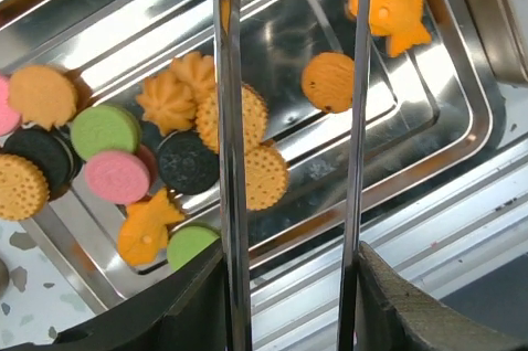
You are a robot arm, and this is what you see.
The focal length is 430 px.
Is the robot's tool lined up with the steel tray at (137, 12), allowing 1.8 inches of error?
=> no
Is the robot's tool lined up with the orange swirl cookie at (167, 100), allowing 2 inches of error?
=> no
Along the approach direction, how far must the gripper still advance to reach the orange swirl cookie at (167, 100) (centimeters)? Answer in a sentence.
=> Projected onto the approach axis, the distance from the fingertips to the orange swirl cookie at (167, 100) comes to 14.3 centimeters.
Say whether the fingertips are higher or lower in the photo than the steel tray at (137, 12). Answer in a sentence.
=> The fingertips are lower in the photo.
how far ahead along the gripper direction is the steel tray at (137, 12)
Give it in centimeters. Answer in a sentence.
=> The fingertips would draw level with the steel tray at (137, 12) after a forward move of 19.1 centimeters.
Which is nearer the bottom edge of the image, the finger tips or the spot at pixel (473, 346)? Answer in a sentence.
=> The spot at pixel (473, 346) is closer to the bottom edge than the finger tips.
